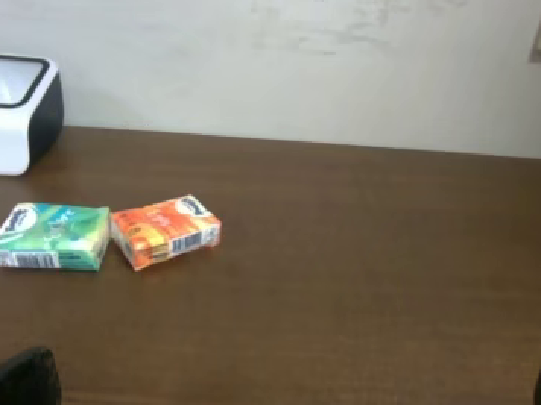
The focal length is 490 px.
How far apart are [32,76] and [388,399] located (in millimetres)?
465

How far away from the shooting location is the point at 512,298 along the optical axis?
0.392 meters

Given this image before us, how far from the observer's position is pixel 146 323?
339mm

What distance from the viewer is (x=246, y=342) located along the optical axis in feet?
1.085

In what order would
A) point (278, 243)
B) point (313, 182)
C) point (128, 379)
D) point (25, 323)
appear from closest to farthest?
point (128, 379)
point (25, 323)
point (278, 243)
point (313, 182)

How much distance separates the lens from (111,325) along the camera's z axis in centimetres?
33.7

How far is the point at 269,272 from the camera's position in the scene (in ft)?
1.307

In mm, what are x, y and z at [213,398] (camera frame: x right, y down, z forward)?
(-33, 114, 291)

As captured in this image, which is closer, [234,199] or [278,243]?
[278,243]

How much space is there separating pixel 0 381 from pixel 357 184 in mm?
492

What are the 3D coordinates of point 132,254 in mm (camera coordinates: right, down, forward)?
(-103, 39, 378)

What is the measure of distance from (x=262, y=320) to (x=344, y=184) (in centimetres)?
24.0

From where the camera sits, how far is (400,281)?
40.0cm

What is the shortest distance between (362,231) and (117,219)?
0.218 metres

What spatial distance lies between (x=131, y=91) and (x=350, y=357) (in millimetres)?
433

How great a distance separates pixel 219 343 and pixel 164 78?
38.0 cm

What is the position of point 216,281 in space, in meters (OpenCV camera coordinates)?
(-0.041, 0.061, 0.384)

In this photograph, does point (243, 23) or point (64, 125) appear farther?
point (64, 125)

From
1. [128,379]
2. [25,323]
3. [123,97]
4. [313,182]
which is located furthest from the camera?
[123,97]

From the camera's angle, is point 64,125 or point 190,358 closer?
point 190,358

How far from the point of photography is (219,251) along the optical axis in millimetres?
419

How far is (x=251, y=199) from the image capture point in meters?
0.499

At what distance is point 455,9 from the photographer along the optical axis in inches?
22.43
